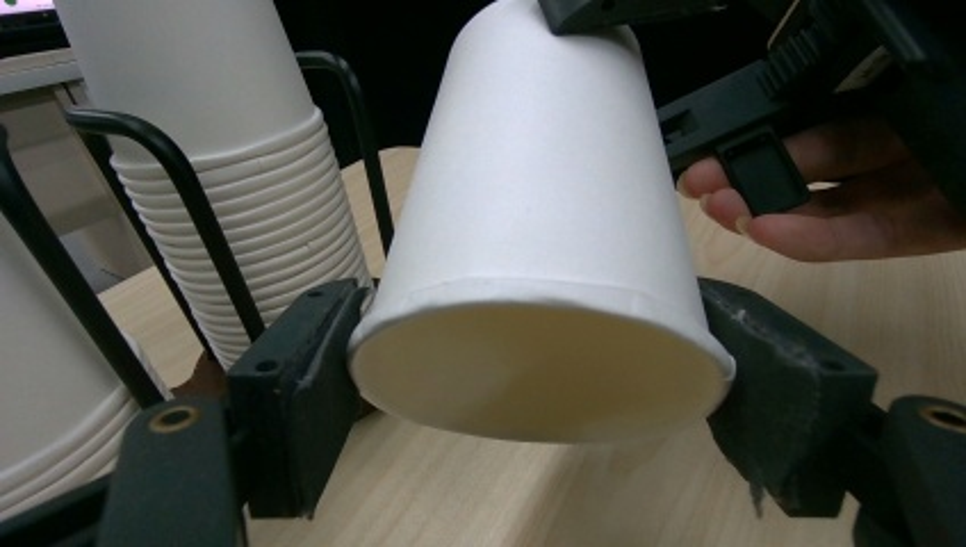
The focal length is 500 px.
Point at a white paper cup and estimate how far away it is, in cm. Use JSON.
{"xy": [531, 338], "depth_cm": 6.4}
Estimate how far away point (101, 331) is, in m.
0.136
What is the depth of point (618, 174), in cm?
7.2
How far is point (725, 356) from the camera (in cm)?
6.5
